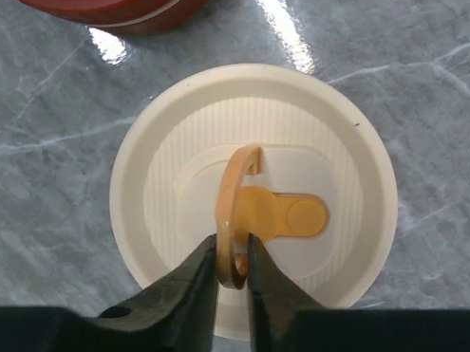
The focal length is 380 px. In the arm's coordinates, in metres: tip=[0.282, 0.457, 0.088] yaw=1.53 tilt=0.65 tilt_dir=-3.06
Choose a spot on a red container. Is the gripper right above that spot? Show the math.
Red container: pixel (121, 3)
Going straight down, the gripper lands at: (231, 244)
Gap right in the picture ≈ -0.041 m
Gap up in the picture ≈ 0.091 m
Picture right, in the arm's axes = (cos(yaw), sin(yaw)) = (cos(1.53), sin(1.53)) = (0.041, 0.999)
Picture up, in the arm's axes = (-sin(yaw), cos(yaw)) = (-0.999, 0.041)
Move = gap right × picture right + gap up × picture up = -0.041 × (0.041, 0.999) + 0.091 × (-0.999, 0.041) = (-0.093, -0.037) m
Target = tip + move = (0.282, 0.457) + (-0.093, -0.037) = (0.189, 0.420) m
Length of the move = √((-0.093)² + (-0.037)²) = 0.100 m
Lined up (within 0.02 m)? 0.100 ≥ 0.02, so no
